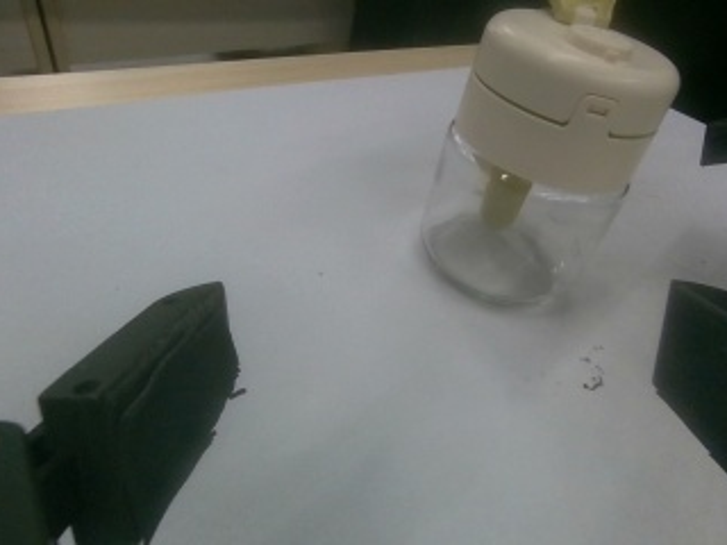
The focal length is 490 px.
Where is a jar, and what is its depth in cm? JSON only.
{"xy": [571, 87], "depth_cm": 16.7}
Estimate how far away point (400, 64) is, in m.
0.523
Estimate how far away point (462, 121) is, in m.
0.205
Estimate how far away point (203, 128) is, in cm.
30.3
